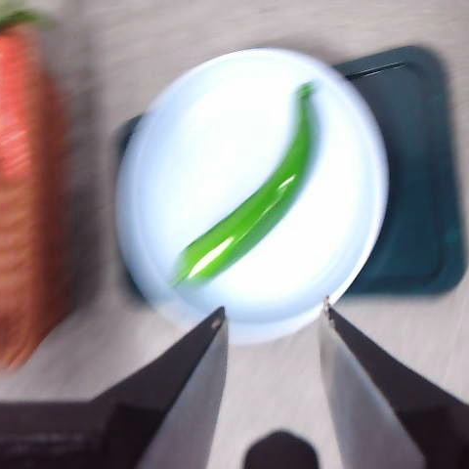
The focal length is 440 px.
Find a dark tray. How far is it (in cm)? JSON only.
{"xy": [417, 258], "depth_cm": 27.7}
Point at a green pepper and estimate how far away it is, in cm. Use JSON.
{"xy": [241, 230], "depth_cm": 29.6}
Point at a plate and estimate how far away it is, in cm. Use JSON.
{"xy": [213, 136], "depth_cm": 33.8}
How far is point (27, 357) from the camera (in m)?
0.34
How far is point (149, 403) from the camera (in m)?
0.08
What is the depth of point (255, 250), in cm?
32.3
